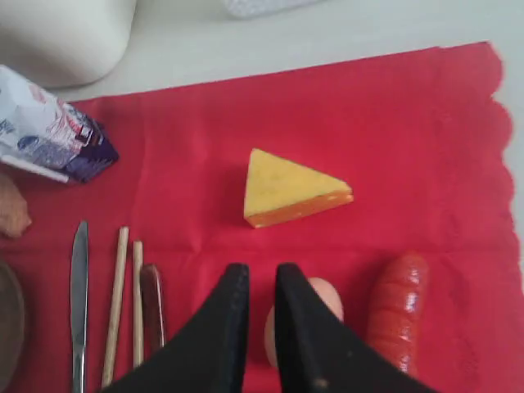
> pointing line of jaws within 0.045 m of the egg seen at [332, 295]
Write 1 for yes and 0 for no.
0
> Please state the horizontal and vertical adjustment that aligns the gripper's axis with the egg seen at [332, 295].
0.042 m right, then 0.071 m down
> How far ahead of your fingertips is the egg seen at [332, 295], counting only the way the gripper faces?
roughly 0.095 m
